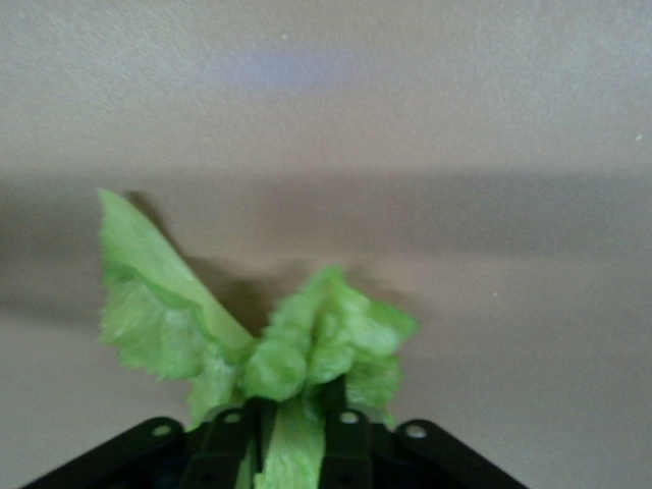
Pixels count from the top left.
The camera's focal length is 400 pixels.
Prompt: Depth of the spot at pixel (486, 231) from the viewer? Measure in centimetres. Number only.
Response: 14.6

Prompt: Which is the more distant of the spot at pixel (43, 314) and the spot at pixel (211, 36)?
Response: spot at pixel (43, 314)

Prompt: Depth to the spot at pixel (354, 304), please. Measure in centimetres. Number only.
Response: 13.3

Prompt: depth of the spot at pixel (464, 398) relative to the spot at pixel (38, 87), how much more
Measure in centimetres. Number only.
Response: 3.4

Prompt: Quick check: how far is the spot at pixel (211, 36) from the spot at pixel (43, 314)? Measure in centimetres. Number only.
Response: 12.5

